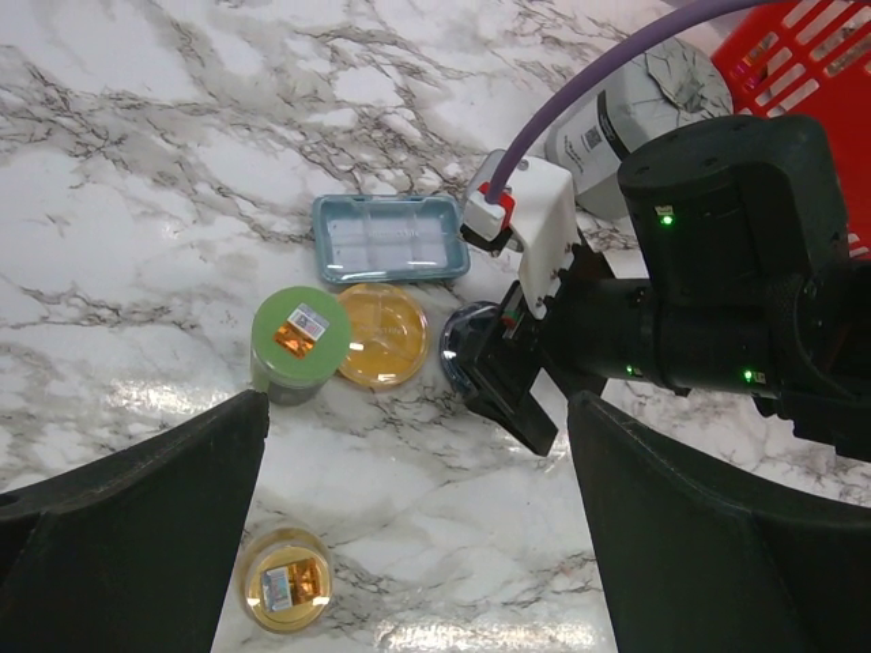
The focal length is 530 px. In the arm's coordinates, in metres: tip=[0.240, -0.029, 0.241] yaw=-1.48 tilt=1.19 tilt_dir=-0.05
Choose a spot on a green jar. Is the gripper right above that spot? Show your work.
Green jar: at (301, 332)
Where the gripper would land: (316, 455)
Error right in the picture: about -0.024 m
Error up in the picture: about 0.052 m
Picture right, in the arm's axes = (cos(yaw), sin(yaw)) = (cos(-1.48), sin(-1.48)) = (0.091, -0.996)
Picture up, in the arm's axes = (-sin(yaw), cos(yaw)) = (0.996, 0.091)
Move = error right * picture right + error up * picture up = -0.024 * (0.091, -0.996) + 0.052 * (0.996, 0.091) = (0.050, 0.029) m
Goal = tip + move = (0.240, -0.029) + (0.050, 0.029) = (0.290, 0.000) m
Length of the move = sqrt(0.050^2 + 0.029^2) = 0.058 m
Lined up (within 0.02 m)? 0.058 >= 0.02, so no
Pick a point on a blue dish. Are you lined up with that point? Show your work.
Blue dish: at (370, 237)
Where the gripper would land: (316, 455)
Error right in the picture: about 0.026 m
Error up in the picture: about 0.157 m
Picture right, in the arm's axes = (cos(yaw), sin(yaw)) = (cos(-1.48), sin(-1.48)) = (0.091, -0.996)
Picture up, in the arm's axes = (-sin(yaw), cos(yaw)) = (0.996, 0.091)
Move = error right * picture right + error up * picture up = 0.026 * (0.091, -0.996) + 0.157 * (0.996, 0.091) = (0.159, -0.012) m
Goal = tip + move = (0.240, -0.029) + (0.159, -0.012) = (0.399, -0.041) m
Length of the move = sqrt(0.159^2 + (-0.012)^2) = 0.159 m
Lined up (within 0.02 m)? 0.159 >= 0.02, so no
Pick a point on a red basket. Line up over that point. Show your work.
Red basket: at (796, 57)
Where the gripper would land: (316, 455)
Error right in the picture: about 0.300 m
Error up in the picture: about 0.275 m
Picture right, in the arm's axes = (cos(yaw), sin(yaw)) = (cos(-1.48), sin(-1.48)) = (0.091, -0.996)
Picture up, in the arm's axes = (-sin(yaw), cos(yaw)) = (0.996, 0.091)
Move = error right * picture right + error up * picture up = 0.300 * (0.091, -0.996) + 0.275 * (0.996, 0.091) = (0.301, -0.274) m
Goal = tip + move = (0.240, -0.029) + (0.301, -0.274) = (0.541, -0.303) m
Length of the move = sqrt(0.301^2 + (-0.274)^2) = 0.407 m
Lined up to begin with (within 0.02 m)? 0.407 >= 0.02, so no
